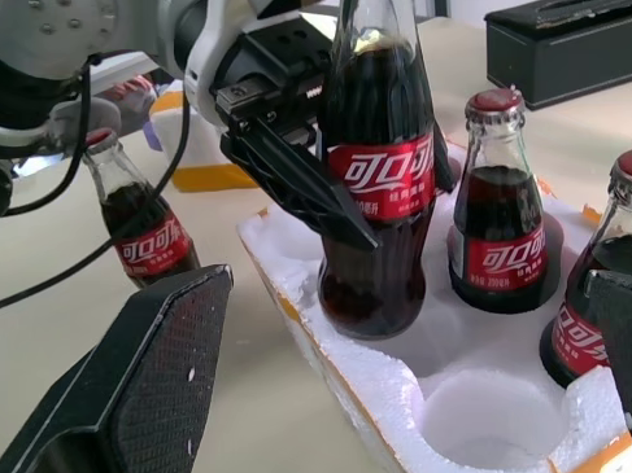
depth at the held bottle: 20 cm
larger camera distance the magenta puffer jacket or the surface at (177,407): no magenta puffer jacket in view
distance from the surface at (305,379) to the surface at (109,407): 31 cm
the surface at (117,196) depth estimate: 35 cm
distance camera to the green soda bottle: no green soda bottle in view
